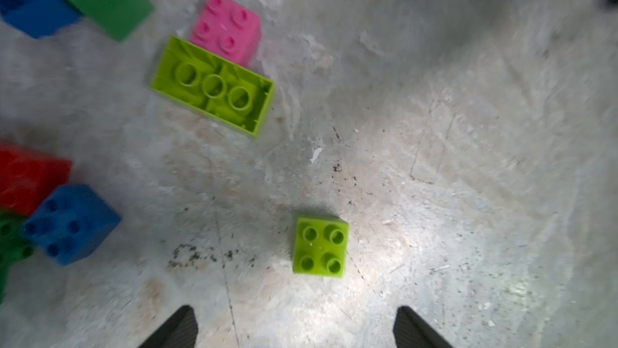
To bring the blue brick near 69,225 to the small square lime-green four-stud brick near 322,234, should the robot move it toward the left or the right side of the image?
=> right
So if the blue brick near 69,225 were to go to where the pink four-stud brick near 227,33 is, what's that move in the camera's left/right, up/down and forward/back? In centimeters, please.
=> right 8.7 cm, then up 10.7 cm, then forward 0.9 cm
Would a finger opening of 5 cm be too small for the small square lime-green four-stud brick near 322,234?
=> no
